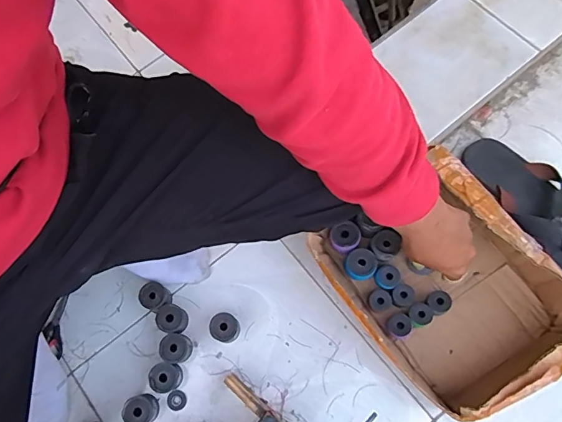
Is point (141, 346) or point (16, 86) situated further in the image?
point (141, 346)

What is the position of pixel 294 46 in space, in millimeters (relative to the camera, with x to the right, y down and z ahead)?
(8, -104, 288)

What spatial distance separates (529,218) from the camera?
75.0 cm

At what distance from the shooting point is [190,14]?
251 millimetres

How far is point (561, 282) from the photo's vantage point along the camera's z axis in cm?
62.5

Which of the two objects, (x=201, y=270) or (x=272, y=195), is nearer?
(x=272, y=195)

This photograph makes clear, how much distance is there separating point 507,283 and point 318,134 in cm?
50.8

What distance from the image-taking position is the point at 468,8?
87.1cm

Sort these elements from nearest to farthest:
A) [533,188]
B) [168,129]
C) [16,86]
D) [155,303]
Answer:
[16,86], [168,129], [155,303], [533,188]

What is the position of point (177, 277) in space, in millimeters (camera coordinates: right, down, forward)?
(-168, 107, 703)

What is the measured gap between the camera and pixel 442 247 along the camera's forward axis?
53.5 centimetres

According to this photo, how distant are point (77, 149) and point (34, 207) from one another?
0.072 m

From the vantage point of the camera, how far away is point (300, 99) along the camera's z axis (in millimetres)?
320

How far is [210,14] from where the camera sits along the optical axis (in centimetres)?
25.2

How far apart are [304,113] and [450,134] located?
600 mm

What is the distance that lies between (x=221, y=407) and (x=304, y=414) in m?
0.127

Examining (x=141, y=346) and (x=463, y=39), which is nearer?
(x=141, y=346)

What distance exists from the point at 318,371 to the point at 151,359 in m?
0.266

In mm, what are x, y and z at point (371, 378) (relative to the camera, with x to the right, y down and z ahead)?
(138, 259, 699)

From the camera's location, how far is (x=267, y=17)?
27.0 cm

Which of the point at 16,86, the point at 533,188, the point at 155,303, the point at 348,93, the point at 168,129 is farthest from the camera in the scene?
the point at 533,188

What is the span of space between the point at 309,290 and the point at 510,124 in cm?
47.6

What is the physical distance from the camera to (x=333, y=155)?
388mm
